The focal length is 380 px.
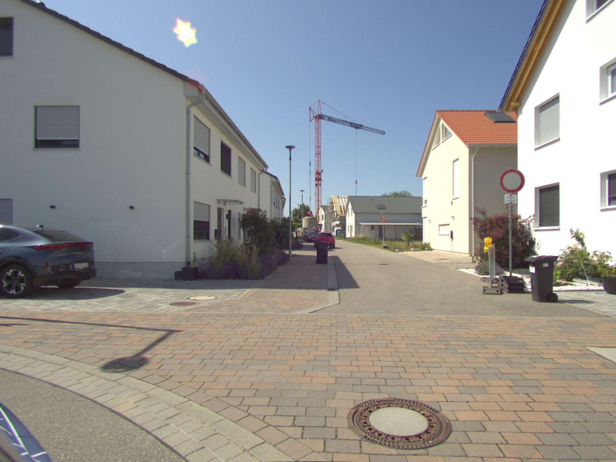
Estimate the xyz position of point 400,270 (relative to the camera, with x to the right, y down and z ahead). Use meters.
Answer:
(3.67, 1.52, 15.10)

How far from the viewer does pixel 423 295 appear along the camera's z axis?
901 cm

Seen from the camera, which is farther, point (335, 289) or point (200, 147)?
point (200, 147)

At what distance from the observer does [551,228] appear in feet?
41.8

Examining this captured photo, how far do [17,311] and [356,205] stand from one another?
62404mm

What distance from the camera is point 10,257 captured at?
8.32 metres

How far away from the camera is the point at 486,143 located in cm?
1971

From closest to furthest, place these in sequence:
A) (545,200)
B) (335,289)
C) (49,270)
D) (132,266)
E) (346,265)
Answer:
(49,270) → (335,289) → (132,266) → (545,200) → (346,265)

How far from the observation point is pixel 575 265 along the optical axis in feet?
36.3

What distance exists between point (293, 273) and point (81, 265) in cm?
716

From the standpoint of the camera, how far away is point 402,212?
6601 cm

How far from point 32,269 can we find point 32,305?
1093 millimetres

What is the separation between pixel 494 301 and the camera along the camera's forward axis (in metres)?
7.98

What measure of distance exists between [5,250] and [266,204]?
24.1 m

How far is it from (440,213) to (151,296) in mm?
20443

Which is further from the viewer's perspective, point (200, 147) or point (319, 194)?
point (319, 194)

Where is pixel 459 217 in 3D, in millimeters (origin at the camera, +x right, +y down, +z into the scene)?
(8559, -742, 21513)

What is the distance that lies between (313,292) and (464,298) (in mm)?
3646

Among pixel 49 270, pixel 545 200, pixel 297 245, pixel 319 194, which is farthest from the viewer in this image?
pixel 319 194

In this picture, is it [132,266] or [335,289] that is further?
[132,266]

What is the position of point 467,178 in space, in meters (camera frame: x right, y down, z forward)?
(8.50, -2.73, 20.36)

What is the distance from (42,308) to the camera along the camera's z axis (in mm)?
7327

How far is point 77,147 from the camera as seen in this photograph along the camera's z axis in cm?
1205
